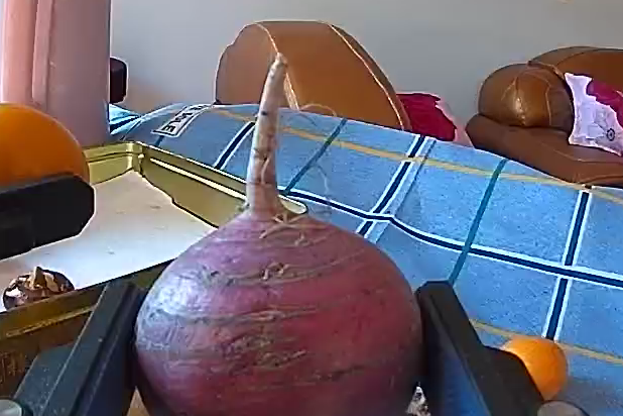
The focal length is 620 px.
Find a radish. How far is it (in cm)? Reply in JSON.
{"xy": [280, 338], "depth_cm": 8.8}
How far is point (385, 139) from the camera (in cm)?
55.2
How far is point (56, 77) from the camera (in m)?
0.552
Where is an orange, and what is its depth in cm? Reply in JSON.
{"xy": [12, 146], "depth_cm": 16.5}
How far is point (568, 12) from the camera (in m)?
2.792
